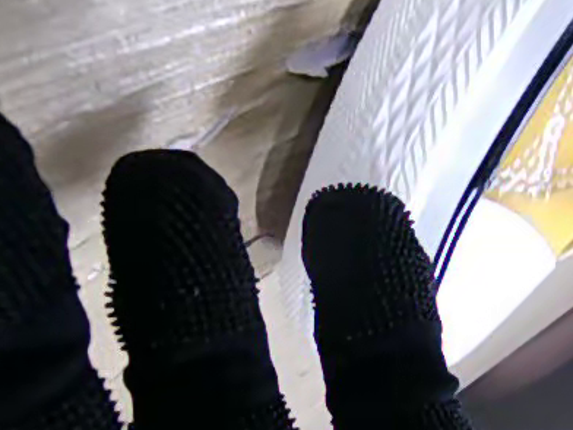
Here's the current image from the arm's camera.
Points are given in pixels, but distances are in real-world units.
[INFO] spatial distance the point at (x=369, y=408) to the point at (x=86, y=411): 4.5 cm
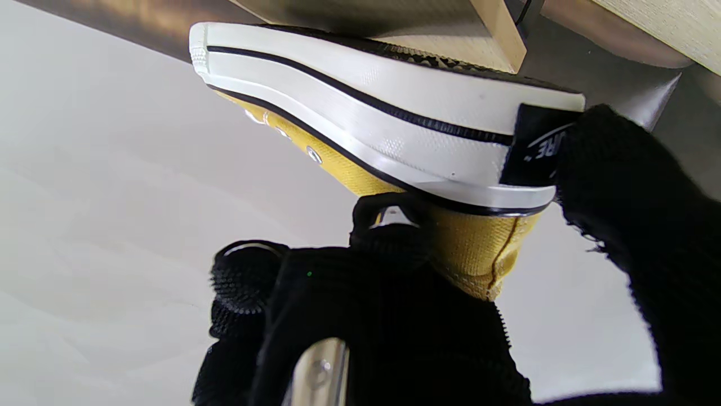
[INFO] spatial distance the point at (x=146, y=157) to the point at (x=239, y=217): 9.9 cm
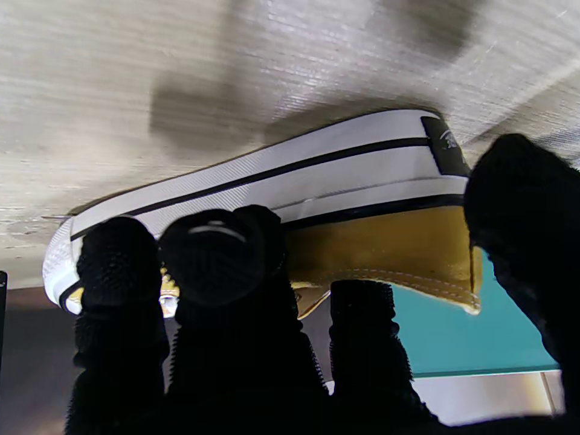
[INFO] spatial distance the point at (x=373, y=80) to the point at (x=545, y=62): 5.1 cm
